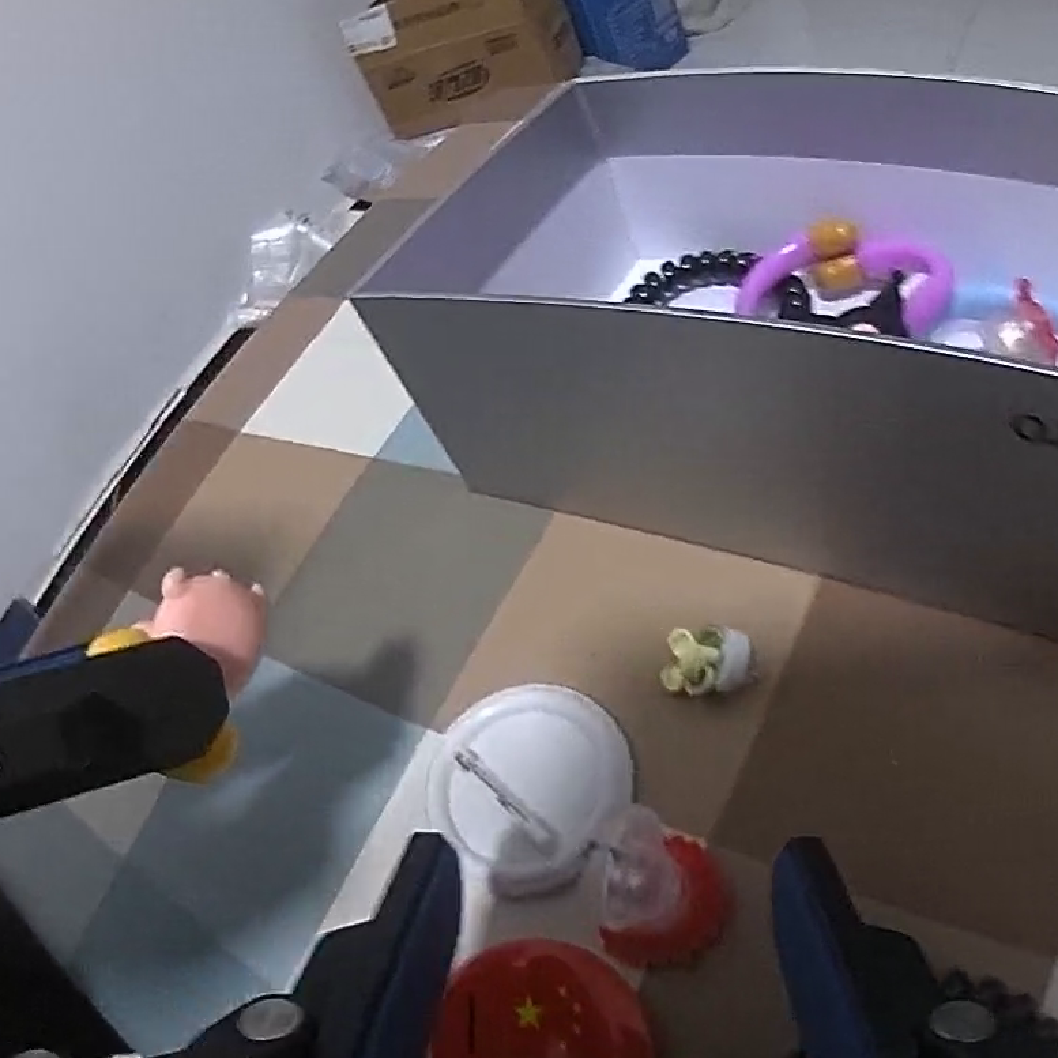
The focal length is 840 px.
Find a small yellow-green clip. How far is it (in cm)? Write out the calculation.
Pixel: (703, 658)
Edge pixels: (667, 662), (755, 662)
Size in pixels = 755 - 667 = 88 px
True size ≈ 1.6 cm
Depth = focal length · true size / size in pixels = 840 · 1.6 / 88 = 15.3 cm
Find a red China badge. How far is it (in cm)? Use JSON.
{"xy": [539, 1054], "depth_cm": 12.3}
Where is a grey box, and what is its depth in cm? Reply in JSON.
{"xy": [938, 496], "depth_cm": 12.5}
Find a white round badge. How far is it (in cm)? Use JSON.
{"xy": [530, 768], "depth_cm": 15.7}
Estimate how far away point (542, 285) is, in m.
0.199
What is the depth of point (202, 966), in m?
0.155
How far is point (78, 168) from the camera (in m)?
0.710
